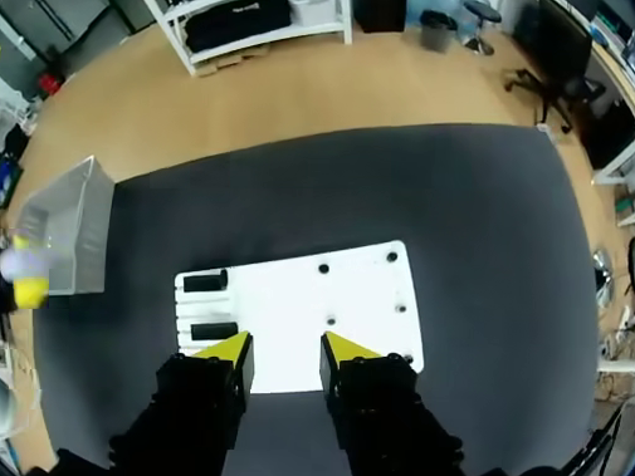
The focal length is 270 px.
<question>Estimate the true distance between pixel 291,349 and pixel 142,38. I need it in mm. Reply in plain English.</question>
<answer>Close to 3697 mm.</answer>
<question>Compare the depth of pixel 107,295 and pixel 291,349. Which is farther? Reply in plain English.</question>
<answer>I'd go with pixel 107,295.</answer>
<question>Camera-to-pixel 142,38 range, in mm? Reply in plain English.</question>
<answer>Roughly 1996 mm from the viewpoint.</answer>
